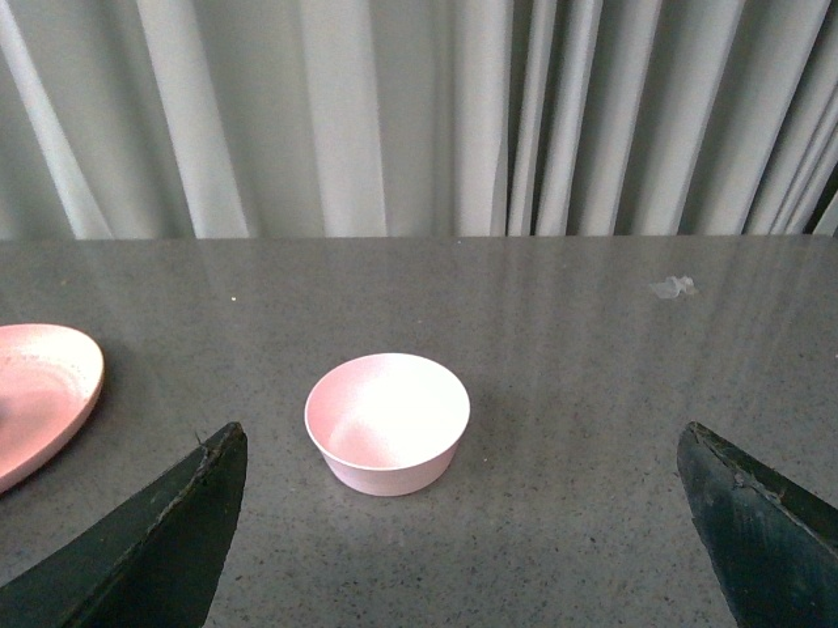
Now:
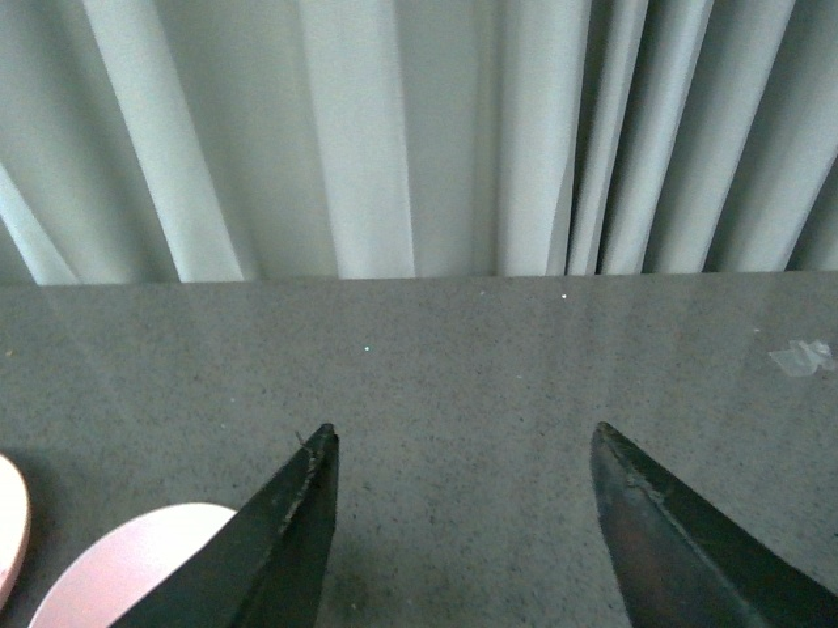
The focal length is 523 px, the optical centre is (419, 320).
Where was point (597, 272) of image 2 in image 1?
[532, 234]
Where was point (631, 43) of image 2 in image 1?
[542, 53]
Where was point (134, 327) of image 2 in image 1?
[162, 267]
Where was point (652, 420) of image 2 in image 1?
[554, 323]
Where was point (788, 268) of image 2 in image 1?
[681, 233]
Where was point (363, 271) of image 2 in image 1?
[345, 230]
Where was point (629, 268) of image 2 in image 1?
[555, 230]
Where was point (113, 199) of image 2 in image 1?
[145, 168]
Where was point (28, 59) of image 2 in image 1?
[92, 55]
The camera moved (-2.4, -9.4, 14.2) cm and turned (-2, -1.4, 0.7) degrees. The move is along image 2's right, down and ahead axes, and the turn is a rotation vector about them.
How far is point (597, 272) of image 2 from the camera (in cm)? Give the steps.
Same point in image 1: (532, 234)
Lens distortion: small
Corrected for the turn = (532, 234) rotated by (2, 1.4, -0.7) degrees = (545, 213)
Shift in y = 213 - 272 = -59 px
Pixels from centre = 213 - 320 = -107 px
Depth = (focal length · move down - pixels from centre · move ahead) / shift = (523 · (-9.4) - (-107) · 14.2) / (-59) = (-4916.2 - (-1519.4)) / (-59) = -3396.8 / (-59) = 57.6 cm
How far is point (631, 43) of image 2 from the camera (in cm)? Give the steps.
Same point in image 1: (542, 53)
Lens distortion: small
Corrected for the turn = (542, 53) rotated by (2, 1.4, -0.7) degrees = (555, 26)
Shift in x = 555 - 631 = -76 px
Pixels from centre = 555 - 419 = 136 px
Depth = (focal length · move right - pixels from centre · move ahead) / shift = (523 · (-2.4) - 136 · 14.2) / (-76) = (-1255.2 - 1931.2) / (-76) = -3186.4 / (-76) = 41.9 cm
